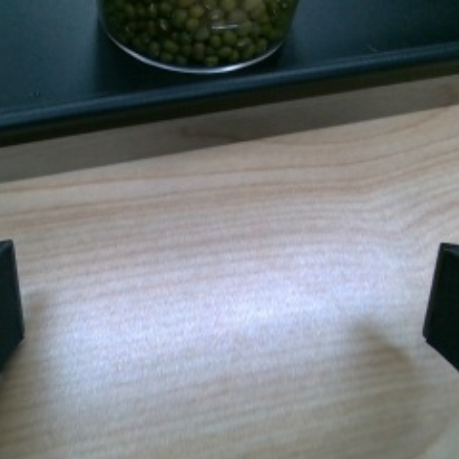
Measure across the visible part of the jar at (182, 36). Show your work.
Real size ≈ 5.4 cm
Opposite edges: (109, 36), (285, 36)
Apparent size = 285 − 109 = 176 px
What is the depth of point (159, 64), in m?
0.124
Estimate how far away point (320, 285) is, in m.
0.106
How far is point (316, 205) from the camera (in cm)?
11.8
